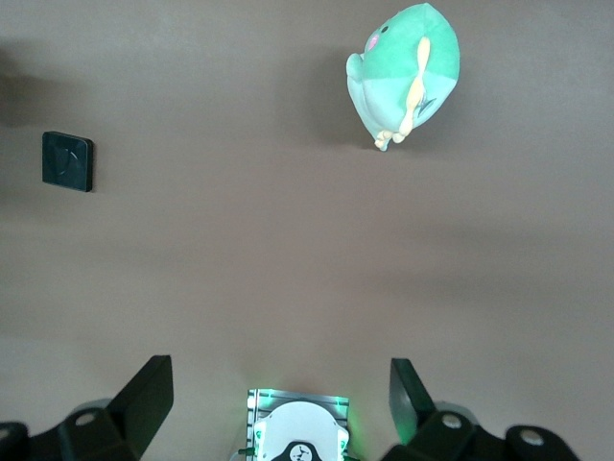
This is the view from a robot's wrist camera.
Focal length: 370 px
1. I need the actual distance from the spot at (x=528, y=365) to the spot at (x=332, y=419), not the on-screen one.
374 mm
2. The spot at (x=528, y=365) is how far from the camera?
670 mm
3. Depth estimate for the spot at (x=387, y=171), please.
580 mm
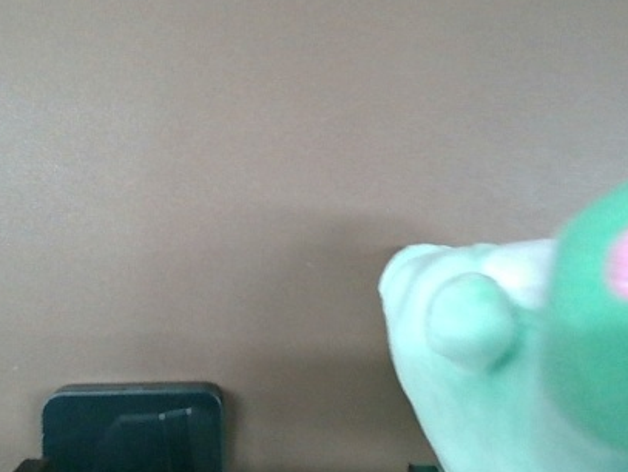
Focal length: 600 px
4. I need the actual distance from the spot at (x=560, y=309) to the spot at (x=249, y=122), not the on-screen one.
157 mm
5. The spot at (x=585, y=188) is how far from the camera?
274 mm
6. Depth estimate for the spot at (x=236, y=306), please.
251 mm
